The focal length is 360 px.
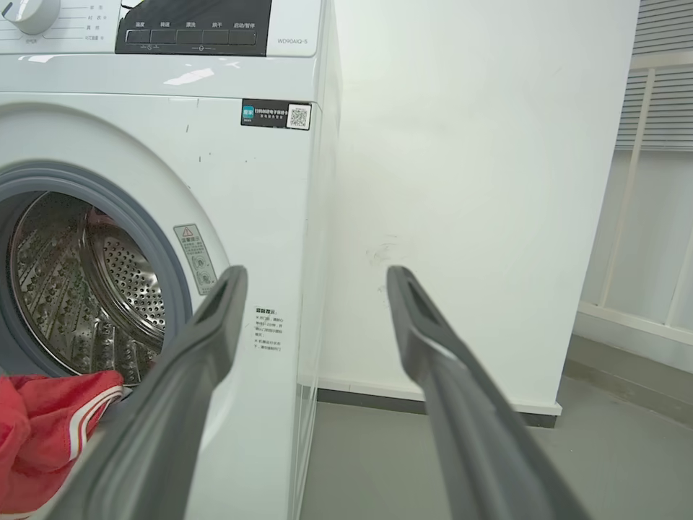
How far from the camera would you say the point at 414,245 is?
3.345 feet

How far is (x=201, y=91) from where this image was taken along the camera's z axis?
33.4 centimetres

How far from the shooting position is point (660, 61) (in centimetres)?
130.8

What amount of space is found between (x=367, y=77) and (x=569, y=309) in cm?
83.4

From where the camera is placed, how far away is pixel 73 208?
28.06 inches

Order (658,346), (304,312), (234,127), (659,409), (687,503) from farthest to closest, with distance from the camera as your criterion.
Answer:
(658,346) > (659,409) > (687,503) > (304,312) > (234,127)

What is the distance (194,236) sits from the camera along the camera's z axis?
1.247 feet

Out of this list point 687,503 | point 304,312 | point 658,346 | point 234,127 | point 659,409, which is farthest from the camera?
point 658,346

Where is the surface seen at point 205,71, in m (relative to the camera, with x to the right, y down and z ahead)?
(-0.137, -0.184, 0.331)

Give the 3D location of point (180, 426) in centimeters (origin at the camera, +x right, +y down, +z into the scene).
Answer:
(-3.2, 3.2, 6.5)

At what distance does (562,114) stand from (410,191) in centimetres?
41.8

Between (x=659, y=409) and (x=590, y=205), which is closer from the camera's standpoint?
(x=590, y=205)

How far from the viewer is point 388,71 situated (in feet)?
3.059

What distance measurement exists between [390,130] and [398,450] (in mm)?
841

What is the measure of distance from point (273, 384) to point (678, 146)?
166.9 cm

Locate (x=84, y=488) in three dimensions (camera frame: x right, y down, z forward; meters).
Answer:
(-0.040, 0.035, 0.050)

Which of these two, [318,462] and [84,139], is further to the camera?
[318,462]

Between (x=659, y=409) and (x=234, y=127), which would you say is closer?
(x=234, y=127)

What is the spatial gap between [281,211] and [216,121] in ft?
0.355

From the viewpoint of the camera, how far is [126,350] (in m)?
0.751

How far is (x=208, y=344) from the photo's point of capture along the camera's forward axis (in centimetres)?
8.0

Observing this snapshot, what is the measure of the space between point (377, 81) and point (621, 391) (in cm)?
135.2

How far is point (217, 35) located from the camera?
0.327m
